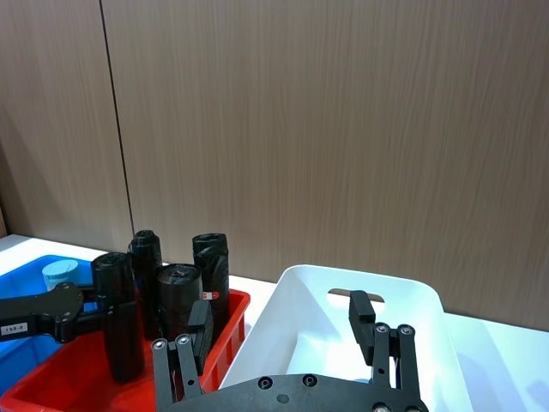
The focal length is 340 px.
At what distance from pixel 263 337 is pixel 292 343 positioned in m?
0.118

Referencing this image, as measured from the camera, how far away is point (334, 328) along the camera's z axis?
1.594ft

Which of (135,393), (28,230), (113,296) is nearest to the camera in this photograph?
(113,296)

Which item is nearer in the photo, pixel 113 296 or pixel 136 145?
pixel 113 296

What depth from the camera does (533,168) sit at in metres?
0.459

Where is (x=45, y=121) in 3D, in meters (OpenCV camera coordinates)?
(-0.487, -0.182, 0.715)

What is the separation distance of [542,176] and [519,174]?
0.027 meters

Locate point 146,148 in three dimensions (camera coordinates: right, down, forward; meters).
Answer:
(-0.247, -0.114, 0.657)

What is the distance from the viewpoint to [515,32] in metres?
0.422

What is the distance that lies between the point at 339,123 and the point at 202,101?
243mm

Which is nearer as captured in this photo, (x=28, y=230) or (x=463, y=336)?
(x=463, y=336)

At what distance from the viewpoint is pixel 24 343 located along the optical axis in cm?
39.5

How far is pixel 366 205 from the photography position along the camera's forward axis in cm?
55.2

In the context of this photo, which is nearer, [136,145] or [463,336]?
[463,336]

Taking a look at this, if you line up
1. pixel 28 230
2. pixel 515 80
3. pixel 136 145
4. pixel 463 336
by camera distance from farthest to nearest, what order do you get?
1. pixel 28 230
2. pixel 136 145
3. pixel 463 336
4. pixel 515 80

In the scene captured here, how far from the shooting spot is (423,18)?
17.67 inches

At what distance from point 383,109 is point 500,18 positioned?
17.2 centimetres

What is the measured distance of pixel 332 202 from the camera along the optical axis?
570 millimetres

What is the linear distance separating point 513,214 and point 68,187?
2.796 ft

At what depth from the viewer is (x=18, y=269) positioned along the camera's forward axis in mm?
545

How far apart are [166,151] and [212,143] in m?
0.100

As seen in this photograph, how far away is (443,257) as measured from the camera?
538 mm

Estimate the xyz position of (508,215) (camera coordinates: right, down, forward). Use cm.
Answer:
(34.3, 1.3, 48.8)
